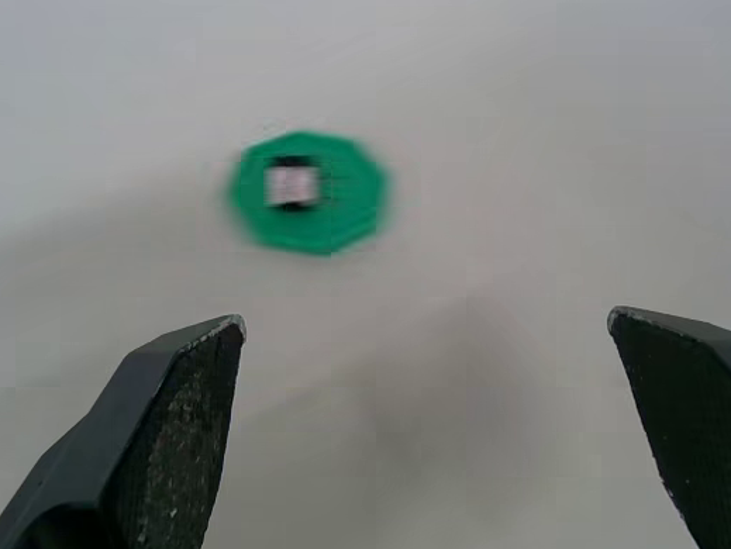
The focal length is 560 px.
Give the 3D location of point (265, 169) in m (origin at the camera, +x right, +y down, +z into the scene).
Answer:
(-0.031, -0.032, 0.174)

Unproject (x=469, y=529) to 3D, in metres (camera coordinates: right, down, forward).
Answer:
(0.020, 0.050, 0.106)

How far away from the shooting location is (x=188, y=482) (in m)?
0.07

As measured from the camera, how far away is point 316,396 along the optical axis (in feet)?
0.43

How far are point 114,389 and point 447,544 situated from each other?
0.07 m

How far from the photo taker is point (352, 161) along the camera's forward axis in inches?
7.13

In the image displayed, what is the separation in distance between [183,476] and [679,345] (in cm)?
7.0

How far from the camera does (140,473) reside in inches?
2.40

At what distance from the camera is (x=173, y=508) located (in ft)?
0.22

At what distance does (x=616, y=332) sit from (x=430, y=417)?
0.05 metres

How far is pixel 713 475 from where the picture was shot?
71 mm

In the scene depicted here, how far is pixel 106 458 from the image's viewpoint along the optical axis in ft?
0.19

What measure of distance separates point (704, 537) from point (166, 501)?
71 millimetres

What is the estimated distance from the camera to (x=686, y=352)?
3.00 inches

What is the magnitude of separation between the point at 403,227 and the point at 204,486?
0.342 feet

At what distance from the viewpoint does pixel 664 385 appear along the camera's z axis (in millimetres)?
83

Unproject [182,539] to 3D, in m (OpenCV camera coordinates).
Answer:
(-0.023, 0.034, 0.070)

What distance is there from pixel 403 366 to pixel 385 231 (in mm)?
45
